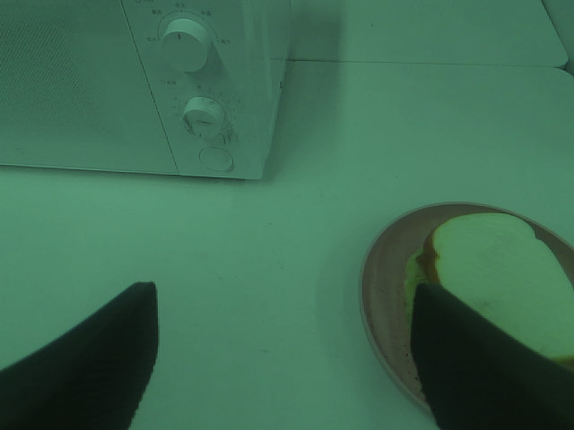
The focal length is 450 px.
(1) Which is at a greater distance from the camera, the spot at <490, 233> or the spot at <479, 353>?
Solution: the spot at <490, 233>
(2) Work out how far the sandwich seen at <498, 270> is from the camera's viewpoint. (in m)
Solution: roughly 0.364 meters
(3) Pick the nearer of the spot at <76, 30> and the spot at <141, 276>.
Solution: the spot at <76, 30>
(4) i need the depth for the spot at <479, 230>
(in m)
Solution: roughly 0.389 meters
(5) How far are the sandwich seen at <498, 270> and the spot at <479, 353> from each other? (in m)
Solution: roughly 0.310 meters
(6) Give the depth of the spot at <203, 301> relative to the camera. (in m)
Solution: roughly 0.415 meters
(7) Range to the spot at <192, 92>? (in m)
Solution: roughly 0.398 meters
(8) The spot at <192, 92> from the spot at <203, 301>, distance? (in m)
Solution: roughly 0.190 meters
